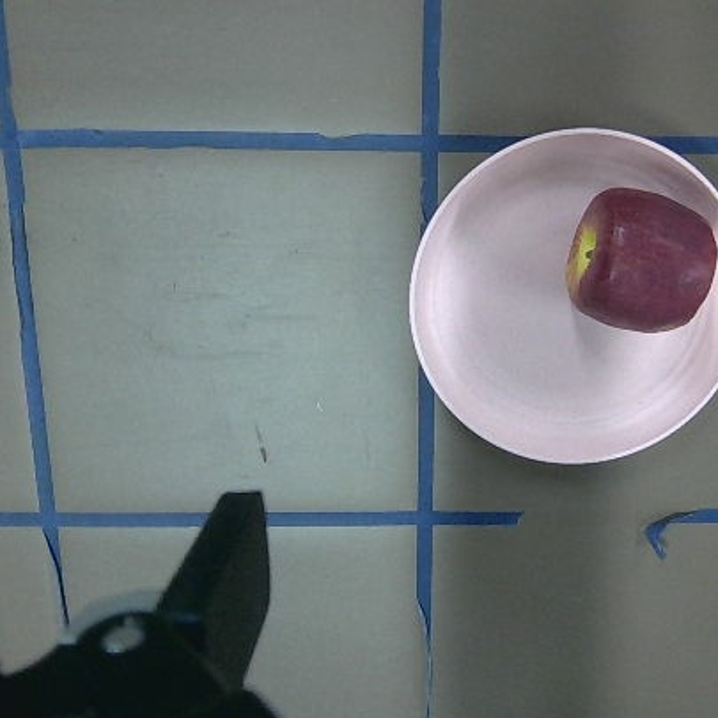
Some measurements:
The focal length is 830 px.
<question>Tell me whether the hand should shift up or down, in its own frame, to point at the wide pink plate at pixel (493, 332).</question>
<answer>Down.</answer>
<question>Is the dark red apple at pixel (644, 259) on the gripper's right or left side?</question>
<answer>Right.</answer>
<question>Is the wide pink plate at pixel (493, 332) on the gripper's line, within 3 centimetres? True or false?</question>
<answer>False.</answer>
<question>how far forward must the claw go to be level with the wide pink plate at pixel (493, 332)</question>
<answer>34.0 centimetres.</answer>
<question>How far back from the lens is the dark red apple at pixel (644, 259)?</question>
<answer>41.7 centimetres.</answer>
